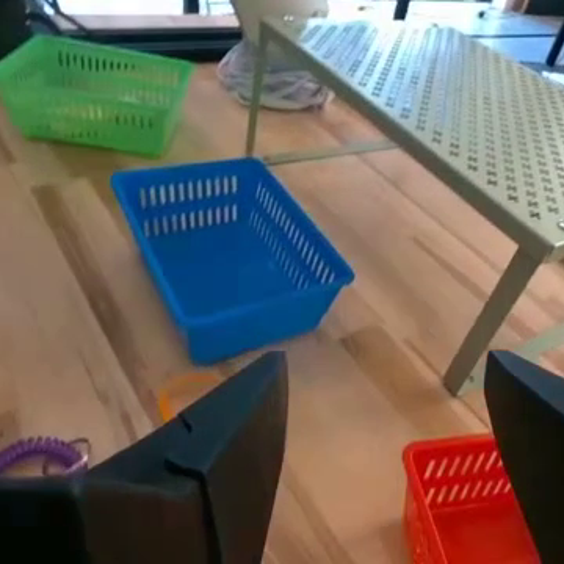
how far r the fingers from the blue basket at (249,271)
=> roughly 29cm
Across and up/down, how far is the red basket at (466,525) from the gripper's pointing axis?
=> right by 5cm, down by 16cm
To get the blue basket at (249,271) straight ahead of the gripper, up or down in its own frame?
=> down
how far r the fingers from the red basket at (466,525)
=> roughly 21cm
